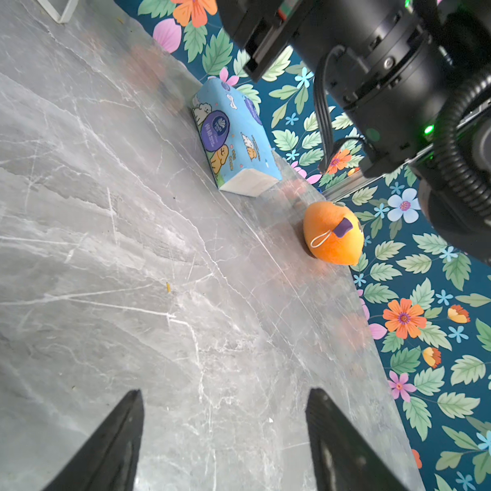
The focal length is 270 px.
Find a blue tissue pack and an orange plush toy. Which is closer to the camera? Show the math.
Blue tissue pack: at (234, 140), depth: about 34.7 cm
Orange plush toy: at (332, 232), depth: about 46.2 cm
Depths: 34.7 < 46.2
Answer: blue tissue pack
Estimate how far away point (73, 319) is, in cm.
17.7
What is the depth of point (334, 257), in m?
0.484
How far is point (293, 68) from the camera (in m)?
0.512
